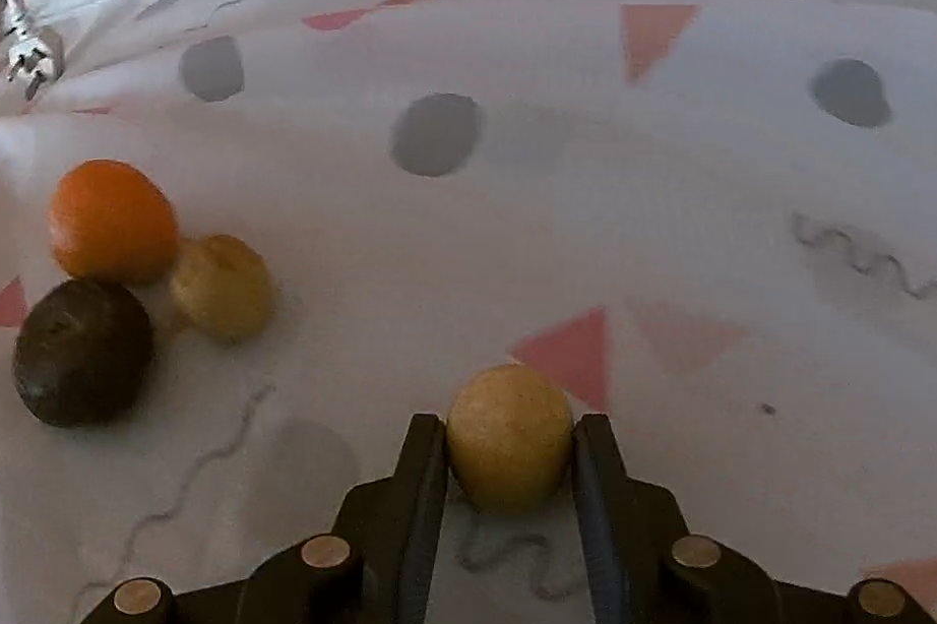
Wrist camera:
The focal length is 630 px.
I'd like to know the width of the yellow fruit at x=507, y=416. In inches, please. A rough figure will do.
1 in
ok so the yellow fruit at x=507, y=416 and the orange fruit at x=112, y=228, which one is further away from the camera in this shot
the orange fruit
